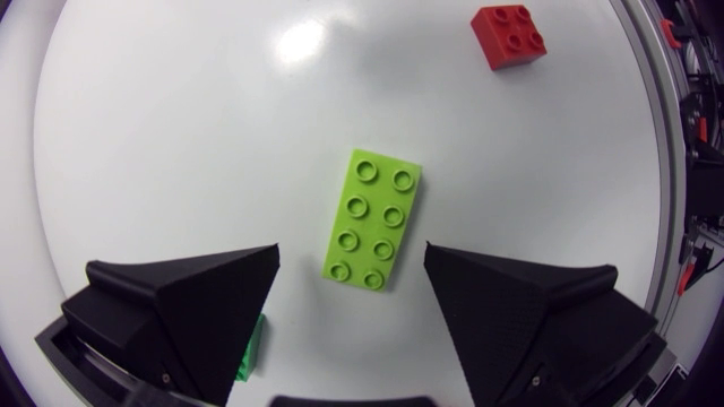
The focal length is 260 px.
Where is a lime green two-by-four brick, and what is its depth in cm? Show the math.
Location: (372, 218)
Edge pixels: (337, 212), (403, 229)
Apparent size = √((403 − 337)² + (229 − 212)²) = 68 px
Actual size ≈ 3.2 cm
Distance from the camera = focal length × actual size ÷ apparent size = 260 × 3.2 ÷ 68 = 12.2 cm
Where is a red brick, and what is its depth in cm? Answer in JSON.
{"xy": [509, 35], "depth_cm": 9.3}
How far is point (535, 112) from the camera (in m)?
0.115
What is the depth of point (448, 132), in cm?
12.3
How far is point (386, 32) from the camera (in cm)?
12.0
